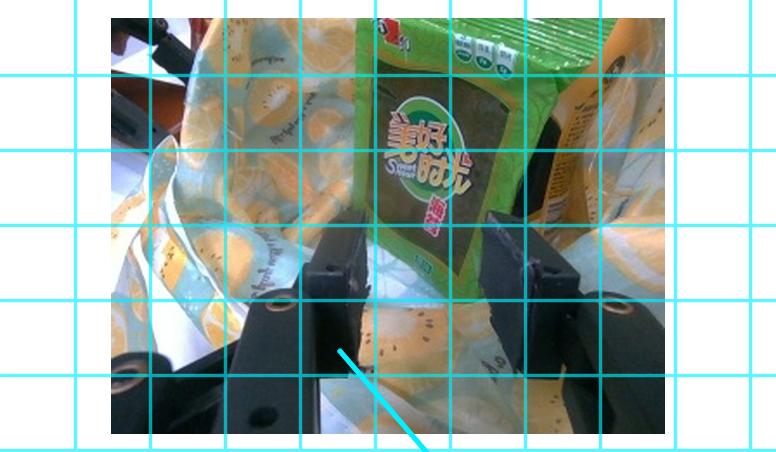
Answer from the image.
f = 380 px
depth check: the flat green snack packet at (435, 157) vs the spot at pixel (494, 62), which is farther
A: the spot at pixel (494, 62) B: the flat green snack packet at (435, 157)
B
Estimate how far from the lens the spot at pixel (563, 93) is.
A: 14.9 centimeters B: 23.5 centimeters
A
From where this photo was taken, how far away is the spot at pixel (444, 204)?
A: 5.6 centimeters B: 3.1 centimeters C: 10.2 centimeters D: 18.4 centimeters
D
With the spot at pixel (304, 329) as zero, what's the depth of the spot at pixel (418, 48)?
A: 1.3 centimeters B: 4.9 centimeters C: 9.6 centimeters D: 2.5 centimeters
C
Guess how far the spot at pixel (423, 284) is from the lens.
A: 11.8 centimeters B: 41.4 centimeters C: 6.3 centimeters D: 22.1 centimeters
D
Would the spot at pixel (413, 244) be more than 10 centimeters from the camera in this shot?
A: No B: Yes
B
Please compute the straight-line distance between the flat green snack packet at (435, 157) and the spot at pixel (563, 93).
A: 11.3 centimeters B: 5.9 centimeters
B
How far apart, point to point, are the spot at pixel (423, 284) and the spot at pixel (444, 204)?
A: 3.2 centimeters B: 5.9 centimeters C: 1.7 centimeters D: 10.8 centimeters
B
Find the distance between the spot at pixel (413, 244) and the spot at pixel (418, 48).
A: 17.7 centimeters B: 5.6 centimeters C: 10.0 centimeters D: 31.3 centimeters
C
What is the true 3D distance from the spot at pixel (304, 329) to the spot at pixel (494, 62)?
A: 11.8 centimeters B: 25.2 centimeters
A
